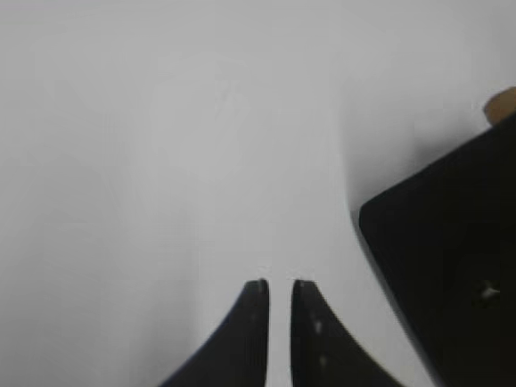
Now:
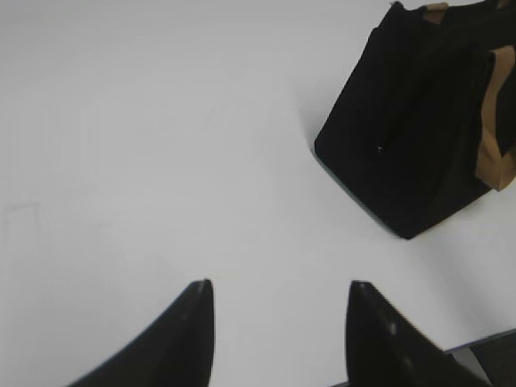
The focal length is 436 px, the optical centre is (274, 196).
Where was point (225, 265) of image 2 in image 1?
out of view
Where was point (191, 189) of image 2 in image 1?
out of view
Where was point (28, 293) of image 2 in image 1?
out of view
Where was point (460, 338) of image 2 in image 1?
out of view
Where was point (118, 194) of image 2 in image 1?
out of view
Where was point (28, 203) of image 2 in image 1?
out of view
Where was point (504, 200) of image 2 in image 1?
out of view
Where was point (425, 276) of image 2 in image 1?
out of view
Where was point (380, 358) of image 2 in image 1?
on the gripper
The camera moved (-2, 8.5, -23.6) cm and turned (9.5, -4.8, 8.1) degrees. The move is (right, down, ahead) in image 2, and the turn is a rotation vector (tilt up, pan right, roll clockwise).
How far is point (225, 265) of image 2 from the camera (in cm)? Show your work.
Same point in image 1: out of view, so can't triangulate
Depth by eye ≈ 32.8 cm
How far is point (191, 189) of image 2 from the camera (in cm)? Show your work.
Same point in image 1: out of view, so can't triangulate
Depth by eye ≈ 36.8 cm
